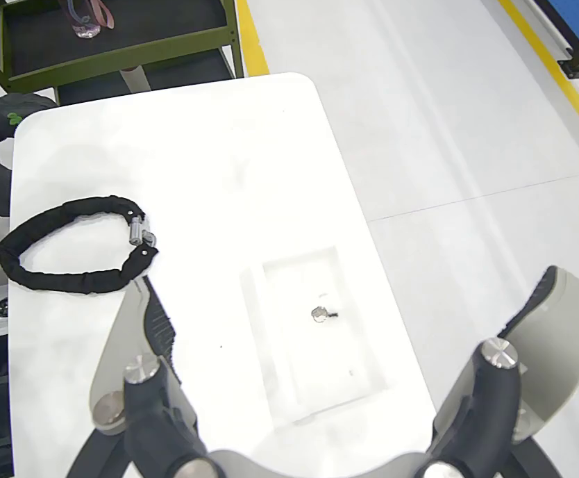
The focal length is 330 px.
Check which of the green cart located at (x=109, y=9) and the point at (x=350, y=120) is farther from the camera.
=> The farther one is the point at (x=350, y=120).
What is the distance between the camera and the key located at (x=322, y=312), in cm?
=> I'd estimate 51.7 centimetres.
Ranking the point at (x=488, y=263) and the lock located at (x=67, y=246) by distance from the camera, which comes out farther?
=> It would be the point at (x=488, y=263).
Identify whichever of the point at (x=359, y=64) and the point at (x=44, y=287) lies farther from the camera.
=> The point at (x=359, y=64), by depth.
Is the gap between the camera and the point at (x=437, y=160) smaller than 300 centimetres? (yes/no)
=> yes
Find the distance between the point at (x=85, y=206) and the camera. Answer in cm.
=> I'd say 58.9 centimetres.
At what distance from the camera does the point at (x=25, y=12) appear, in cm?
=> Approximately 109.7 centimetres.
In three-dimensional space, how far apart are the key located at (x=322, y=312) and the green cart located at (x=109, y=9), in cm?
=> Estimated: 122.3 centimetres.
